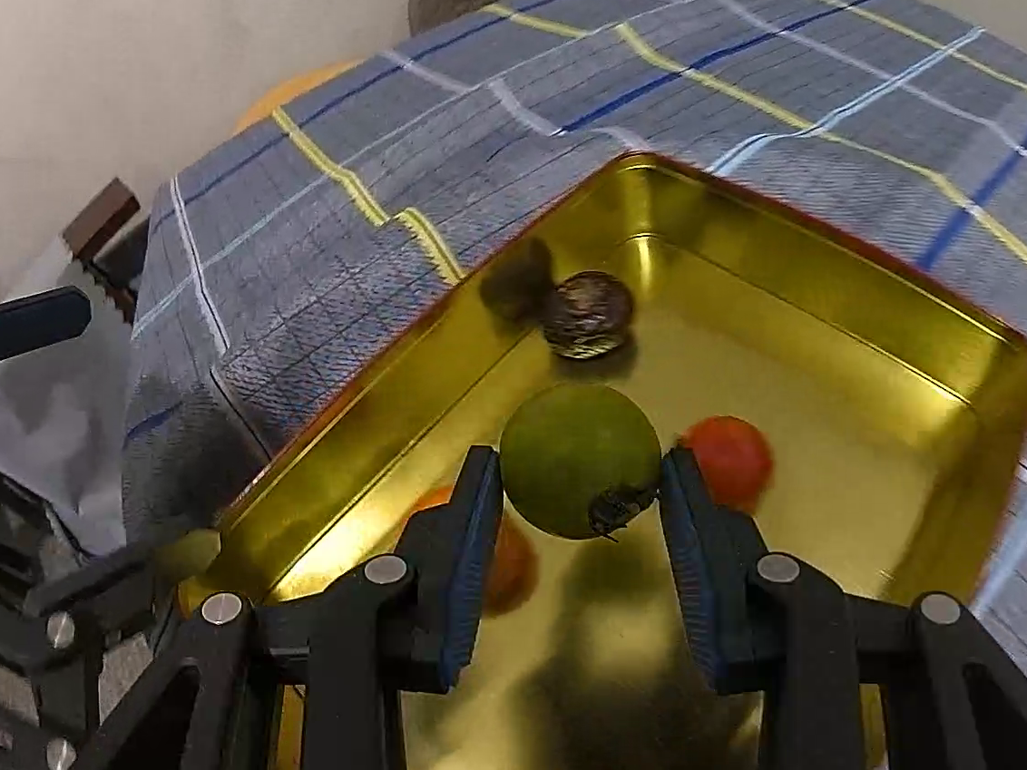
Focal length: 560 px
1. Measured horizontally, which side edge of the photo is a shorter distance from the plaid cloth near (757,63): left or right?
right
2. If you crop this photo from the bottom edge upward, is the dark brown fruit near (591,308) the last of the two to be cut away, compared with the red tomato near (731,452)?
yes
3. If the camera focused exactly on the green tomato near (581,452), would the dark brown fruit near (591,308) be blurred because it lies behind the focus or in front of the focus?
behind the focus
